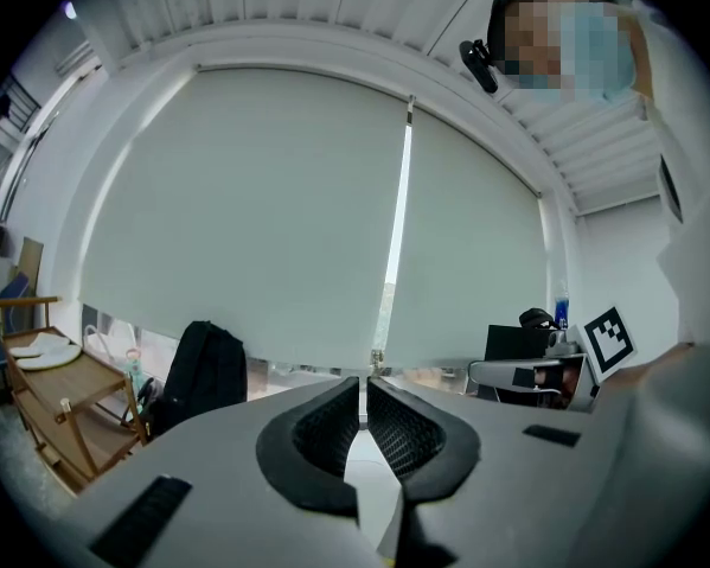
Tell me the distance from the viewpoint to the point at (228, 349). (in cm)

55 cm

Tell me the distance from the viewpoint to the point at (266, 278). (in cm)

68 cm

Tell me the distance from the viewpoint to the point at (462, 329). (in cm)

88 cm

